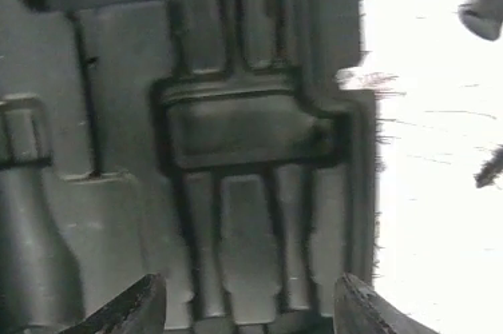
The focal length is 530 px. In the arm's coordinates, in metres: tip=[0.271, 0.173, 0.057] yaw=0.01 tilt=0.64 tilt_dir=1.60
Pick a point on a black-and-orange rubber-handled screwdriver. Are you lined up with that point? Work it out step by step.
Black-and-orange rubber-handled screwdriver: pixel (484, 12)
Spot straight below the gripper: (250, 259)
Gap right in the picture: about 0.076 m
Gap up in the picture: about 0.079 m
Picture right, in the arm's axes = (cos(yaw), sin(yaw)) = (cos(0.01), sin(0.01)) = (1.000, 0.010)
Picture up, in the arm's axes = (-sin(yaw), cos(yaw)) = (-0.010, 1.000)
Move = gap right * picture right + gap up * picture up = 0.076 * (1.000, 0.010) + 0.079 * (-0.010, 1.000) = (0.075, 0.080) m
Goal = tip + move = (0.271, 0.173) + (0.075, 0.080) = (0.346, 0.253) m
Distance to move = sqrt(0.075^2 + 0.080^2) = 0.110 m
Lined up (within 0.02 m)? 0.110 >= 0.02, so no
